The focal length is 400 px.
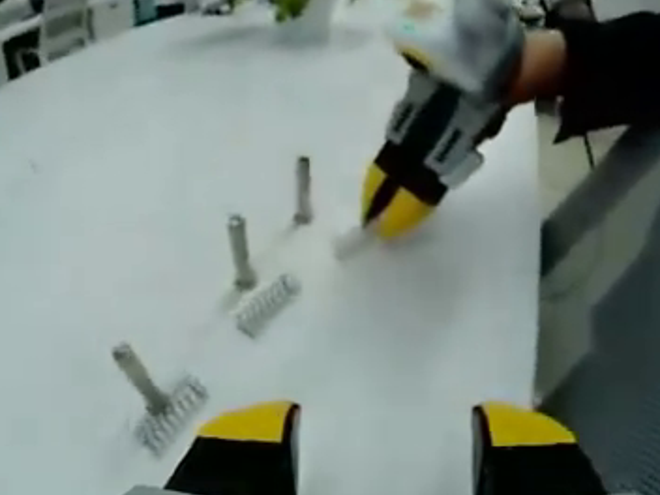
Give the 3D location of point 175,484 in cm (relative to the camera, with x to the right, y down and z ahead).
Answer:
(-3.5, 5.1, 7.0)

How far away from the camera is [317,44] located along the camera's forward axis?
831 millimetres

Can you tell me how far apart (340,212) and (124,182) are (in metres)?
0.238

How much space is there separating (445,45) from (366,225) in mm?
159

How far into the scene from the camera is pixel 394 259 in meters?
0.312

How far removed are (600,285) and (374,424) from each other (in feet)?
0.623

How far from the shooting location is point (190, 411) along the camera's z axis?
0.213m

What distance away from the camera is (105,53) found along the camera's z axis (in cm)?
84.3

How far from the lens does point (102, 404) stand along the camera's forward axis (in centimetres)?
20.8

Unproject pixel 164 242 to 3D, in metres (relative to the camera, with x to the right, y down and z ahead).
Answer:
(-0.142, -0.002, 0.319)

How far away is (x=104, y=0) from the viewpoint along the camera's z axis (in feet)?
7.557

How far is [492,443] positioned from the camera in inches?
3.16

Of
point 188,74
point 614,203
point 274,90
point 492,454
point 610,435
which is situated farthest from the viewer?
point 188,74

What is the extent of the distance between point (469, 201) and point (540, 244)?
0.276 feet

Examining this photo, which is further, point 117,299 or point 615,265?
point 117,299

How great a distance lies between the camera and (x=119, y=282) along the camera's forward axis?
28.4 cm

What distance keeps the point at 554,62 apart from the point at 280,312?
0.875 ft

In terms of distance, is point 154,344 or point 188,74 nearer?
point 154,344

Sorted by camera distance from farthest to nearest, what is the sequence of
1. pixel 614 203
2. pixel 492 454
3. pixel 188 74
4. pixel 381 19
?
pixel 381 19 > pixel 188 74 > pixel 614 203 > pixel 492 454

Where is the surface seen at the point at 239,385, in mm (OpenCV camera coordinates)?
(-57, 83, 228)

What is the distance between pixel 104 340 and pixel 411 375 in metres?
0.210

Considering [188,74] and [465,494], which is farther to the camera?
[188,74]

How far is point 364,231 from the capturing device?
0.334 metres
